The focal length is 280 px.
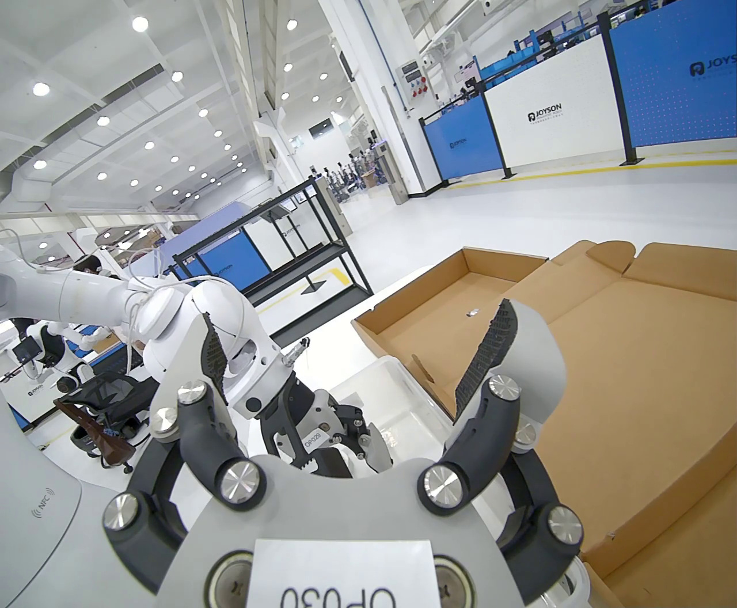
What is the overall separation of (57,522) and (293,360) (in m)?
0.349

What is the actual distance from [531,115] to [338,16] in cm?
266.2

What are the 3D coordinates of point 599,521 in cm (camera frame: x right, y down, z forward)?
(17.8, 15.4, 18.7)

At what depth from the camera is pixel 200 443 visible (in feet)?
0.227

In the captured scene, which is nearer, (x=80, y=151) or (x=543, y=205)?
(x=543, y=205)

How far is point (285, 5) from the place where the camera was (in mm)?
3000

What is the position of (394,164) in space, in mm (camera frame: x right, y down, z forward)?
(682, -2403, 4693)

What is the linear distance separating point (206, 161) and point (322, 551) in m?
6.685

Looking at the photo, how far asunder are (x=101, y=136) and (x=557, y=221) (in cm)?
571.1

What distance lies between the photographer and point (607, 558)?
0.198 meters

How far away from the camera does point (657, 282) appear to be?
324mm

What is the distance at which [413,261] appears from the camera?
9.044 ft

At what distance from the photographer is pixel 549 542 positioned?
61 millimetres

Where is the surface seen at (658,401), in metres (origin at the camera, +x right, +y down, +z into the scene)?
(0.269, 0.082, 0.226)

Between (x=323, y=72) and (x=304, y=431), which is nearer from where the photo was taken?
(x=304, y=431)

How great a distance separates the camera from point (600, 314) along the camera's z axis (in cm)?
33.9

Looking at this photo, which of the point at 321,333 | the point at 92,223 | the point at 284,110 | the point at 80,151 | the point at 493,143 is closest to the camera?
the point at 321,333

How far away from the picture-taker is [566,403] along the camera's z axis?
0.893ft

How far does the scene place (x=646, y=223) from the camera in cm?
151.1

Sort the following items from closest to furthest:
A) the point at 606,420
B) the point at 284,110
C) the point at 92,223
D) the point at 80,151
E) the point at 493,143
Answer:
1. the point at 606,420
2. the point at 493,143
3. the point at 80,151
4. the point at 92,223
5. the point at 284,110

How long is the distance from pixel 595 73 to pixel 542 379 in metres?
3.403

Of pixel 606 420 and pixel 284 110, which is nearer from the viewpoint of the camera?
pixel 606 420

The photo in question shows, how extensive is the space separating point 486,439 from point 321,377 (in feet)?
1.918
